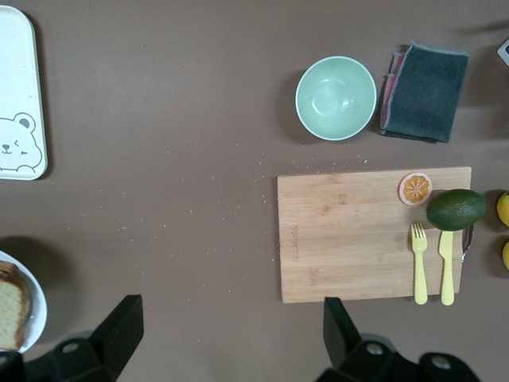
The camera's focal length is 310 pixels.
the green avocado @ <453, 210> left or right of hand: Right.
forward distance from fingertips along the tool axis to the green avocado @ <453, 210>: 304 millimetres.
